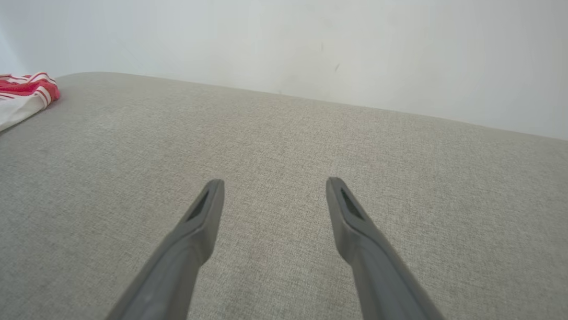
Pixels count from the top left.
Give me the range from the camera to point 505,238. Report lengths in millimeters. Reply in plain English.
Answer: The camera is separated from point 505,238 by 166 mm.
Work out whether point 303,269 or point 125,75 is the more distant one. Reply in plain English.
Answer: For point 303,269 versus point 125,75, the deeper object is point 125,75.
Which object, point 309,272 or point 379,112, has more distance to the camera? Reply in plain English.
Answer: Comparing point 379,112 and point 309,272, the more distant object is point 379,112.
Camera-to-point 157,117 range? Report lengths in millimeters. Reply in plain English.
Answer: Point 157,117 sits 307 mm from the camera.
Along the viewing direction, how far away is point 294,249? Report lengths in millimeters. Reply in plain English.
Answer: In camera coordinates, point 294,249 has a depth of 163 mm.
